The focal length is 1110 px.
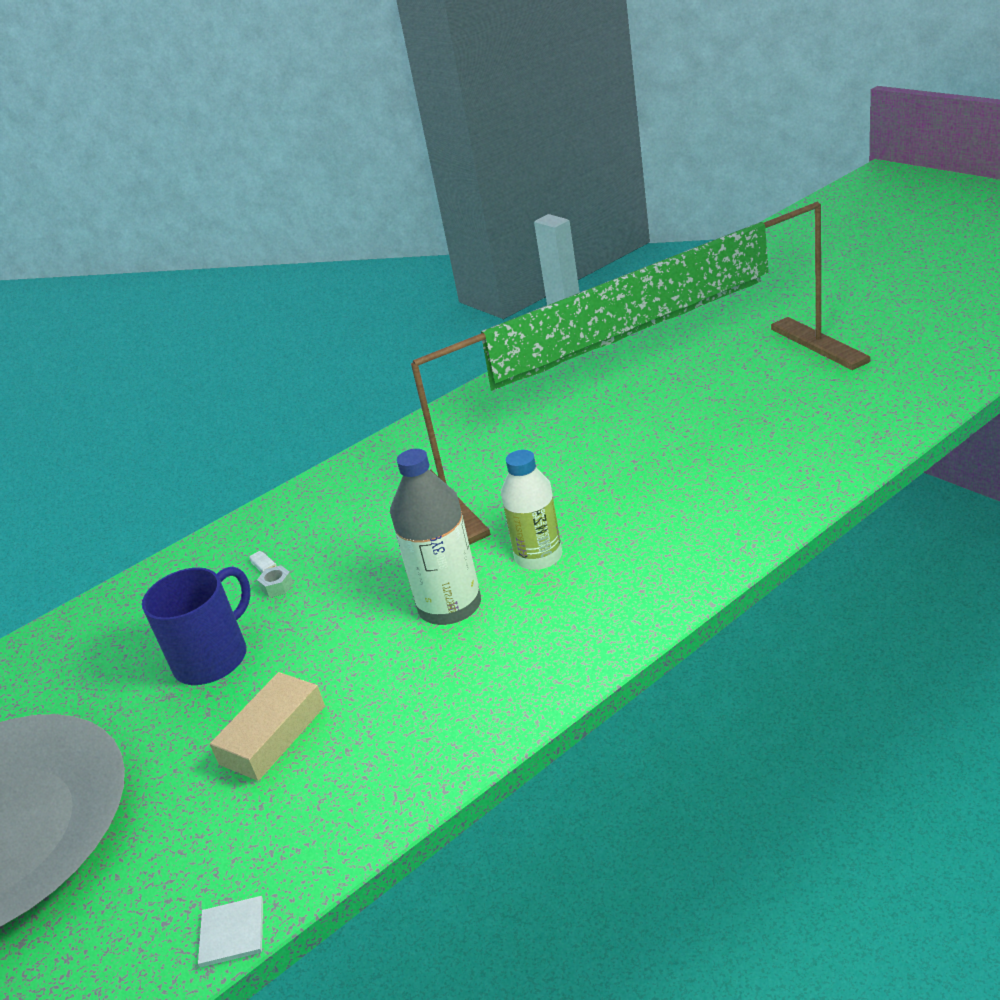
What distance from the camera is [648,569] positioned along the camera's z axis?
1170 mm

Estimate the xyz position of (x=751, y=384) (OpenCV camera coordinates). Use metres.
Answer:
(0.325, -0.149, 1.438)

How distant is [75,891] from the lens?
951 millimetres

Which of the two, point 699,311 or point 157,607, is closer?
point 157,607

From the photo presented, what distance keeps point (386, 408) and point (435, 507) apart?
181.1cm

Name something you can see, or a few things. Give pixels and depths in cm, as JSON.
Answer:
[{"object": "tile", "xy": [231, 931], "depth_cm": 88.5}, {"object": "USB stick", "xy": [261, 561], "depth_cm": 128.6}]

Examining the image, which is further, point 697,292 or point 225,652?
point 697,292

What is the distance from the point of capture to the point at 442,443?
1449 millimetres

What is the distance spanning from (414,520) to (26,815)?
450mm

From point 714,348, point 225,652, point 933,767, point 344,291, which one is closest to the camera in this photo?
point 225,652

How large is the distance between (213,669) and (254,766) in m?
0.158

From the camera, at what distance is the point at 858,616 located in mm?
1957

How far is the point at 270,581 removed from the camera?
4.129ft

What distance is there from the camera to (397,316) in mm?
3308

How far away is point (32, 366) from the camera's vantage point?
3.464 metres

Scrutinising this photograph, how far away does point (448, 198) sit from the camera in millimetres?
3082

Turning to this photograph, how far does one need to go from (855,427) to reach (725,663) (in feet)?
2.313

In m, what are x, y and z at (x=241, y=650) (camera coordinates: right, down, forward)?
(-0.270, 0.157, 1.160)
